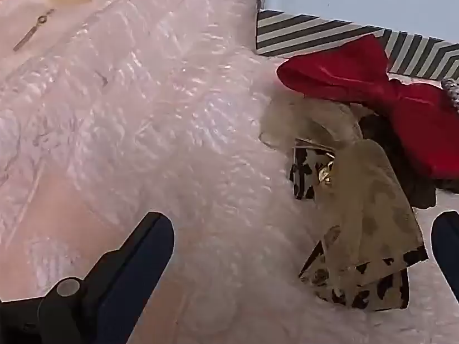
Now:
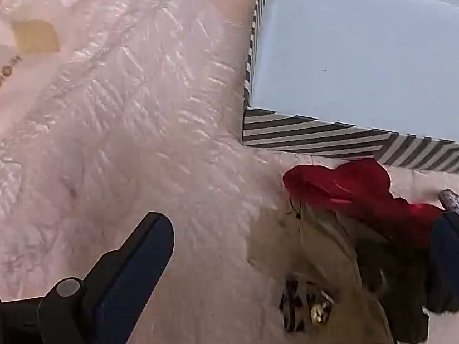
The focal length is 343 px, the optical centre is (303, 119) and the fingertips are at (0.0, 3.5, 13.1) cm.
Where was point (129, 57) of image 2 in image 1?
out of view
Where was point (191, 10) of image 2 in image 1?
out of view
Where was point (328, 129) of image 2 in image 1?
[328, 28]
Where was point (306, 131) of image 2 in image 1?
[309, 30]
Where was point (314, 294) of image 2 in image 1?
[322, 162]
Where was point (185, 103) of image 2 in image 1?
[206, 27]
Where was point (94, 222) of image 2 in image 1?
[122, 108]
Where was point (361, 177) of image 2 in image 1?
[357, 58]
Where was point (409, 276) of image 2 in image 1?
[412, 143]
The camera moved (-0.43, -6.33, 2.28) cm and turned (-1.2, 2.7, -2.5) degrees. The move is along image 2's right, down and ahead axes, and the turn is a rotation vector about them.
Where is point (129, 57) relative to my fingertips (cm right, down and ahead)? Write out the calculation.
Same point in image 1: out of view, so can't triangulate
Depth by eye: about 18.5 cm
Right of the camera: about -10.4 cm
Down from the camera: about -3.8 cm
Offset = (right, down, depth) - fingertips = (-10.4, -3.8, 18.5) - (0.0, 3.5, 13.1) = (-10.4, -7.3, 5.4) cm
Between the fingers? no
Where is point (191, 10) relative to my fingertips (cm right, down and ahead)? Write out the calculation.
Same point in image 1: out of view, so can't triangulate
Depth by eye: about 24.0 cm
Right of the camera: about -8.4 cm
Down from the camera: about -8.2 cm
Offset = (right, down, depth) - fingertips = (-8.4, -8.2, 24.0) - (0.0, 3.5, 13.1) = (-8.4, -11.7, 10.9) cm
Between the fingers? no
